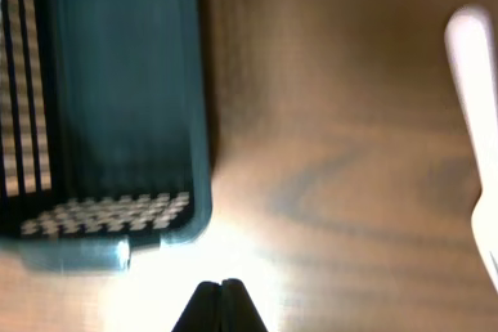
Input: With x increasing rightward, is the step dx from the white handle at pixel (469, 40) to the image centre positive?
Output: no
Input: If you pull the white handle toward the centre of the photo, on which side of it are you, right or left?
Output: left
